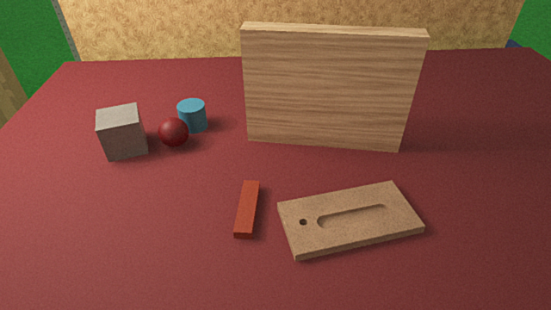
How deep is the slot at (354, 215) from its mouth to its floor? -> 0.5 centimeters
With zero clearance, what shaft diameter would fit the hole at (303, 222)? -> 0.9 centimeters
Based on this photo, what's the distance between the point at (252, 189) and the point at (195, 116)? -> 14.9 centimeters
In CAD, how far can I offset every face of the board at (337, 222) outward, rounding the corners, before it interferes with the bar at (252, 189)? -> 2.2 centimeters
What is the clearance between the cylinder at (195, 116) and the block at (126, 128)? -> 4.9 centimeters
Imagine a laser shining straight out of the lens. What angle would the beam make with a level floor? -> 40°
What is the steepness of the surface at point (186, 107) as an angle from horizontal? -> 0°
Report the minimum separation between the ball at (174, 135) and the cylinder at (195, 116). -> 0.6 centimeters
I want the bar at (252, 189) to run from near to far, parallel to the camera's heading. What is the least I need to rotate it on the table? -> 5°
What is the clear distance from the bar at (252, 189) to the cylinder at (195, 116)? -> 13.0 centimeters
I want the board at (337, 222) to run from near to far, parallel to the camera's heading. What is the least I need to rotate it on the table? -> 76°
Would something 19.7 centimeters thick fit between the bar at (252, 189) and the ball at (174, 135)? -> no
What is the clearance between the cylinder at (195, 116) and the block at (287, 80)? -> 6.5 centimeters
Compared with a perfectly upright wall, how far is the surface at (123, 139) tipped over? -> 0°
